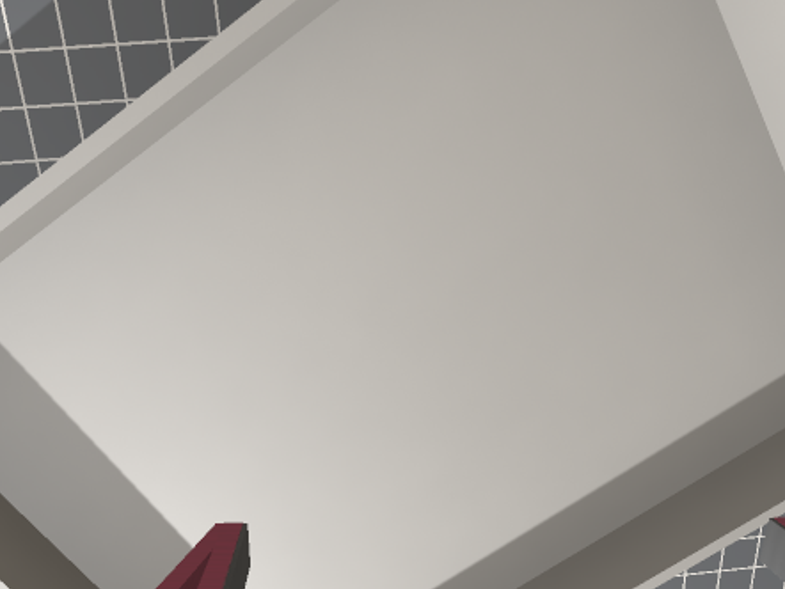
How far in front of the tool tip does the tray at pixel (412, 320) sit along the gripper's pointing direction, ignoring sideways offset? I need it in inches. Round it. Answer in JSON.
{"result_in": 4}
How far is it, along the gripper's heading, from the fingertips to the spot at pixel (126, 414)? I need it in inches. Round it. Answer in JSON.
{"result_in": 4}
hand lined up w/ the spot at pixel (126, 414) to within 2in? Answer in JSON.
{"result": false}
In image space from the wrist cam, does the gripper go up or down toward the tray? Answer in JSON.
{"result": "up"}
